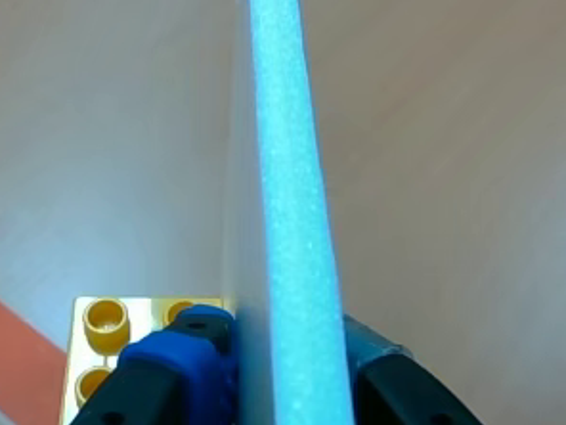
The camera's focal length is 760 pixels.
Which has more distance from the camera: the point at column 140, row 385 or the point at column 56, row 295?
The point at column 56, row 295
Which one is closer up, the card seen at column 285, row 234 or the point at column 563, row 81?
The card seen at column 285, row 234
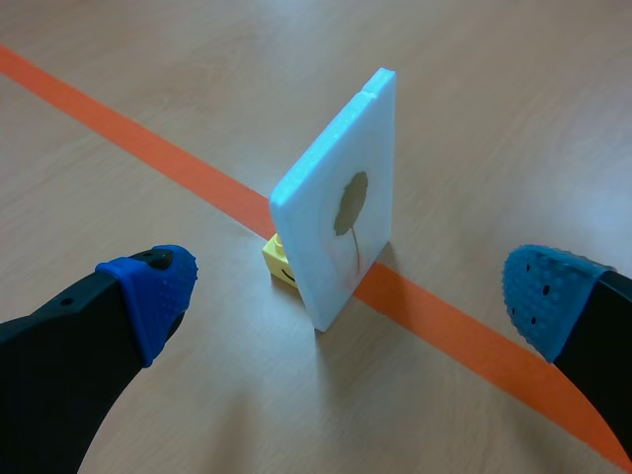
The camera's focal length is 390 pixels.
Which has more distance from the camera: the point at column 511, row 59 or the single-blade leaf card seen at column 340, row 212?
The point at column 511, row 59
Which one is closer up, the point at column 527, row 163 or the point at column 457, row 403?
The point at column 457, row 403
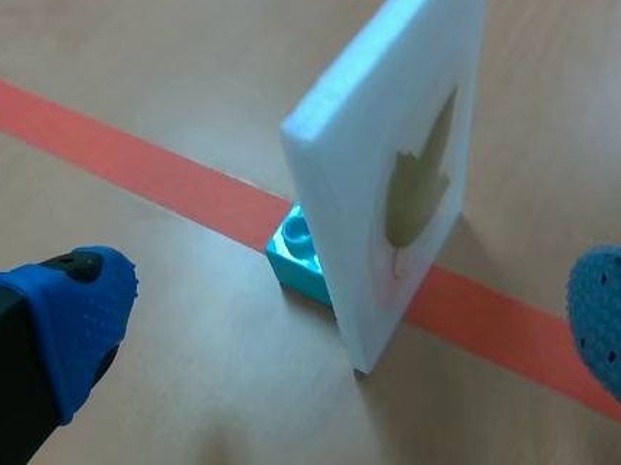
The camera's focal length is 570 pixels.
Which has more distance from the camera: the point at column 437, row 23 or the teal brick seen at column 300, row 248?
The teal brick seen at column 300, row 248
Which one is closer up, the point at column 103, row 360 or the point at column 332, row 164?
The point at column 332, row 164
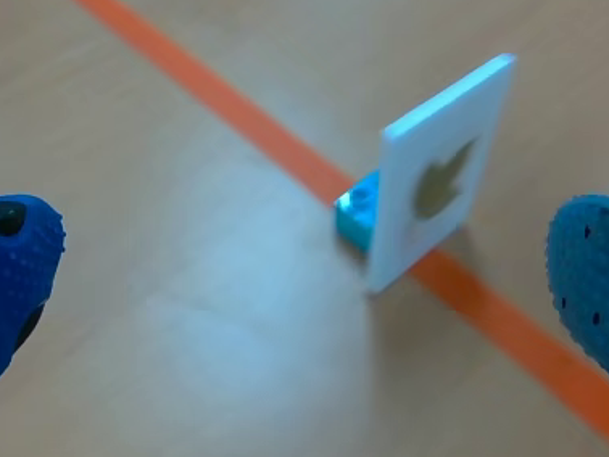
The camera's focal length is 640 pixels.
Which has more distance from the camera: the point at column 202, row 87 or the card seen at column 443, row 171?
The point at column 202, row 87
Which one is closer up, the point at column 513, row 29 or the point at column 495, row 97?
The point at column 495, row 97
